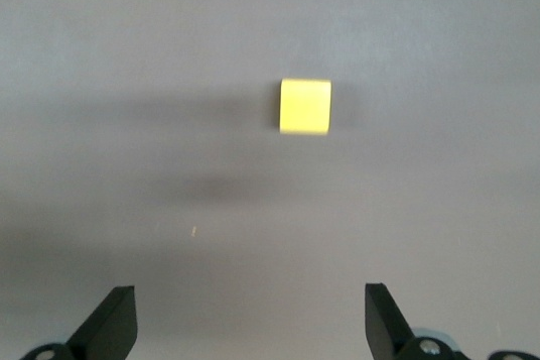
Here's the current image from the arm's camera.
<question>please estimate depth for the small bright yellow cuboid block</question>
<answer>Approx. 39 cm</answer>
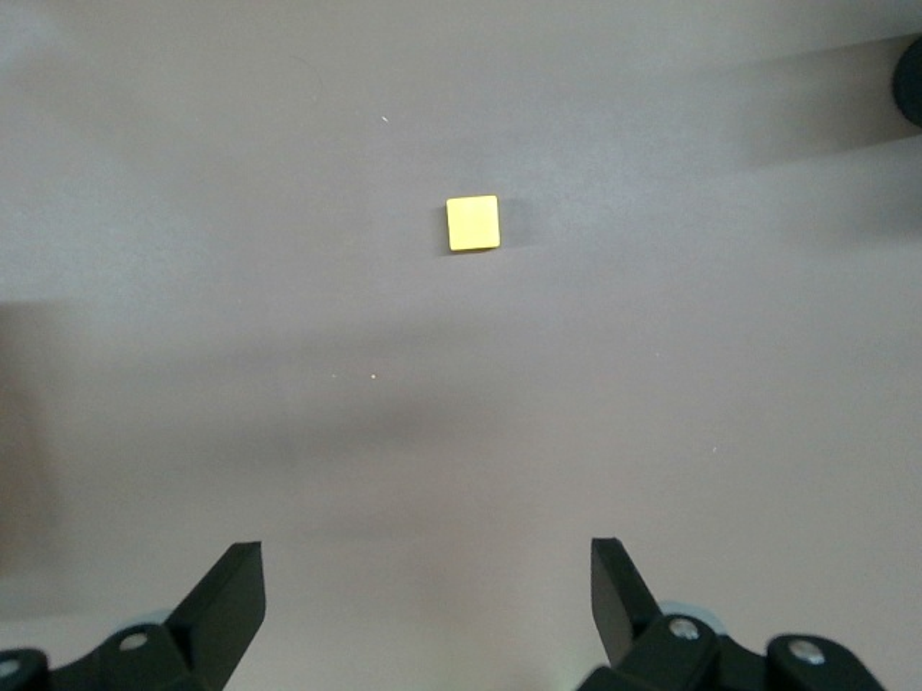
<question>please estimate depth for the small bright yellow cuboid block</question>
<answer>Approx. 55 cm</answer>
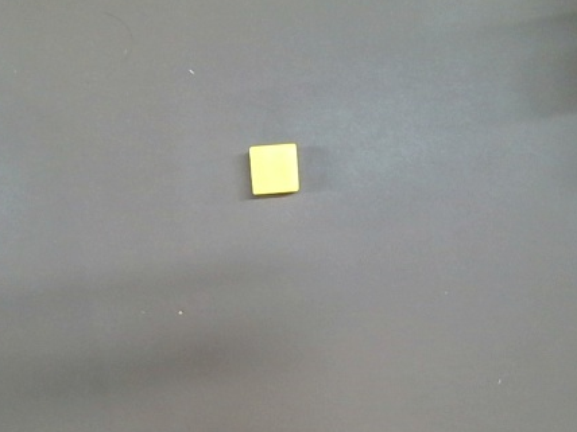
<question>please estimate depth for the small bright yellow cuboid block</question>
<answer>Approx. 56 cm</answer>
